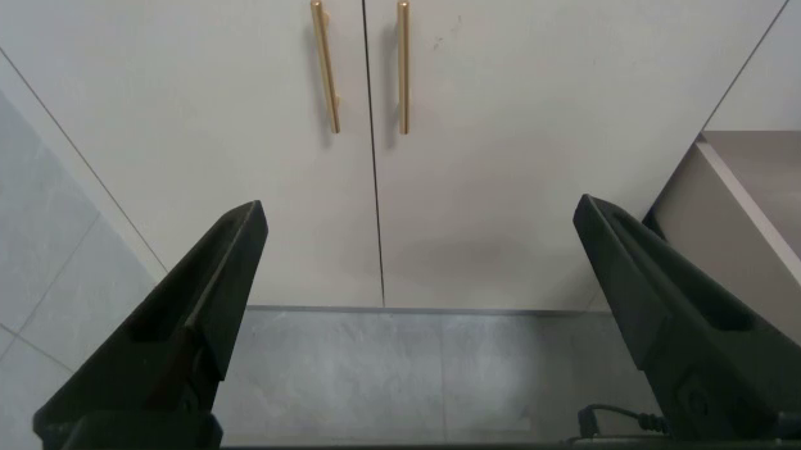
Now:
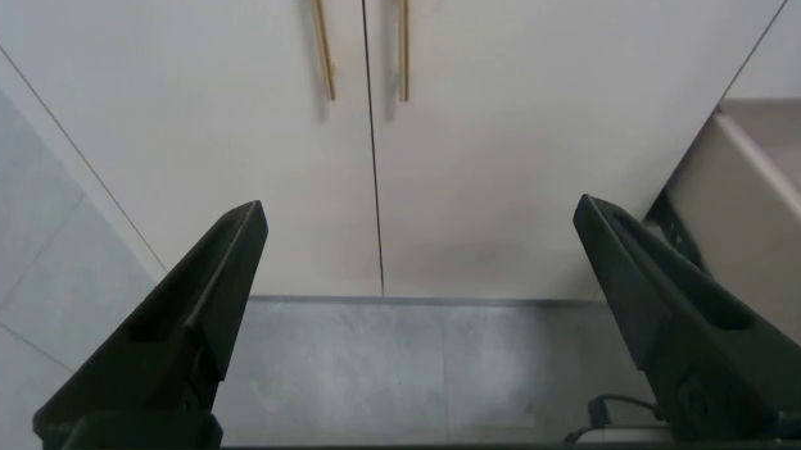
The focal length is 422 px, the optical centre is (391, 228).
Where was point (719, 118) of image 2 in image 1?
[701, 146]
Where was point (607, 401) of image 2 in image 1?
[596, 411]
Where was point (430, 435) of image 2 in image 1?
[429, 440]
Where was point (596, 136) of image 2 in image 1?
[586, 161]
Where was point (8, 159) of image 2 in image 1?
[31, 184]
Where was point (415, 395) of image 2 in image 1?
[414, 402]
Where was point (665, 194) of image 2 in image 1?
[653, 215]
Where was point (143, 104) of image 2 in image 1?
[157, 132]
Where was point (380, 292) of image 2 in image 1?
[381, 301]
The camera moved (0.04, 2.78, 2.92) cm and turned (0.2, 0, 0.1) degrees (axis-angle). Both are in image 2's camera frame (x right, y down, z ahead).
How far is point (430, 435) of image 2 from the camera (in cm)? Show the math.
Match in image 1: (429, 440)
Lens distortion: small
Corrected for the turn = (429, 440) rotated by (-0.2, 0, -0.1) degrees = (429, 442)
Parallax in y = 442 − 435 = 7 px, too small to triangulate
Estimated depth ≈ 72.9 cm
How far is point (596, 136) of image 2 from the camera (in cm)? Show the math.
Match in image 1: (586, 161)
Lens distortion: small
Corrected for the turn = (586, 161) rotated by (-0.2, 0, -0.1) degrees = (586, 162)
Parallax in y = 162 − 136 = 26 px
Pixels from centre = 162 − 228 = -66 px
Depth = (focal length × move down − pixels from centre × move ahead) / parallax = (422 × 2.78 − (-66) × 2.92) / 26 = (1173.16 − (-192.72)) / 26 = 1365.88 / 26 = 52.5 cm
